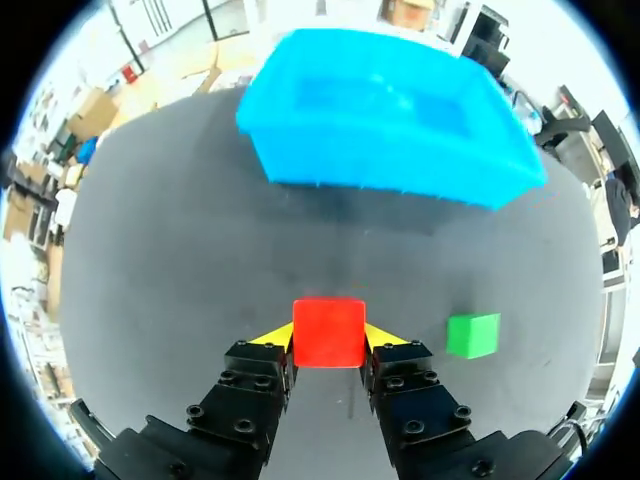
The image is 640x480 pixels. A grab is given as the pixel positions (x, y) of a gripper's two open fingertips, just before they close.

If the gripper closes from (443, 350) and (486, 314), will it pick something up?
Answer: Yes

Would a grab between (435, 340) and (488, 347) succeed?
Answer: Yes

